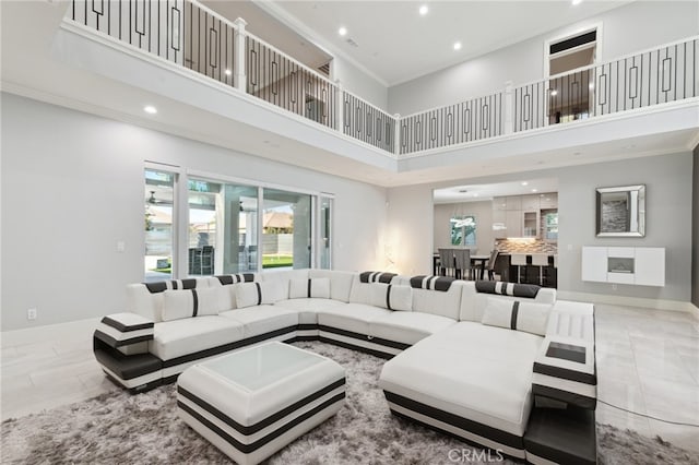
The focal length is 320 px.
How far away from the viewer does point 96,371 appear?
298cm

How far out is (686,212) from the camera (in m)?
5.52

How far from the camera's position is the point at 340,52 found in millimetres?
7625

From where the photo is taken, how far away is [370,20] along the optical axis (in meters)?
6.48

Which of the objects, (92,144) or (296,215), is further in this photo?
(296,215)

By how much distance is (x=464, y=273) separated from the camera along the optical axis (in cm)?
980

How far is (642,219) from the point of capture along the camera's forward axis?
19.1 feet

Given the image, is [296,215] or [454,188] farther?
[454,188]

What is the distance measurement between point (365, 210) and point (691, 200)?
20.5 ft

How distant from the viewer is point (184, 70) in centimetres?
375

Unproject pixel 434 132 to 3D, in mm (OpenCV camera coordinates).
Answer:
(1993, -2353, 7586)

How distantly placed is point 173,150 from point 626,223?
26.3 feet

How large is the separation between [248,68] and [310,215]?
3.42m

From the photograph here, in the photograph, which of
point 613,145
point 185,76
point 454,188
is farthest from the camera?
point 454,188

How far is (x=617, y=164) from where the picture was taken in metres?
6.10

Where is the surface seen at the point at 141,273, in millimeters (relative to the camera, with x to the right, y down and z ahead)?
(-2986, 588, 4625)

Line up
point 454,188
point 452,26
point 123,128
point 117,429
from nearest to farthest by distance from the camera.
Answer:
point 117,429 < point 123,128 < point 452,26 < point 454,188

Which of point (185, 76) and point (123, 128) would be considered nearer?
point (185, 76)

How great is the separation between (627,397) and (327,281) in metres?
3.33

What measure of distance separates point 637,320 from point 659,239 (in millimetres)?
1800

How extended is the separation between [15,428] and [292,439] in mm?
1832

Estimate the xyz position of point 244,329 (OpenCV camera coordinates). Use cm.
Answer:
(-108, 99, 329)

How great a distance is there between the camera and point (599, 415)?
2316 mm
